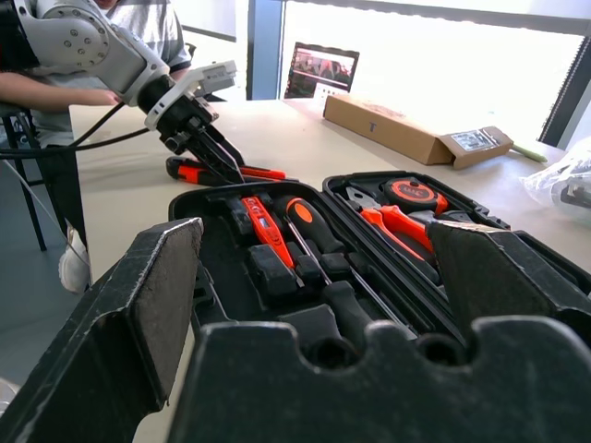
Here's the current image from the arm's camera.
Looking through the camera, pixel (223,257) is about 27.8 centimetres away.
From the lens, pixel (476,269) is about 7.8 centimetres away.
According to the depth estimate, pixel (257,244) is 29.6 centimetres from the camera.
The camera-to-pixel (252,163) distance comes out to 45.6 centimetres.
